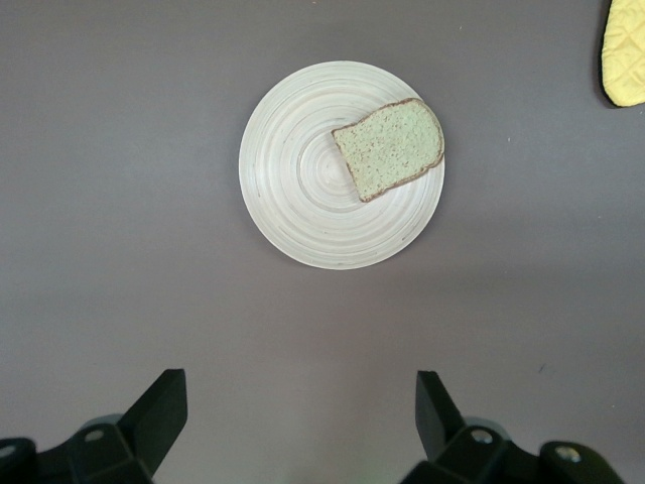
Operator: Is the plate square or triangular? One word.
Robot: Round
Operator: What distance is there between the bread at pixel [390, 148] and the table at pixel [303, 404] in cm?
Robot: approx. 44.9 centimeters
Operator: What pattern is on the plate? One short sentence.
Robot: It has concentric circular rings.
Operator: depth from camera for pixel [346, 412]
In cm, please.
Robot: approx. 67.4 centimeters
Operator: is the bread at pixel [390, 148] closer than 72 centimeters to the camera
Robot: yes
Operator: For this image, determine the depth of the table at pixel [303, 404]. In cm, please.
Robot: approx. 67.5 centimeters
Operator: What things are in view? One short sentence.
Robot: A slice of bread on a plate, a yellow quilted item and two black gripper parts are on or above a grey surface.
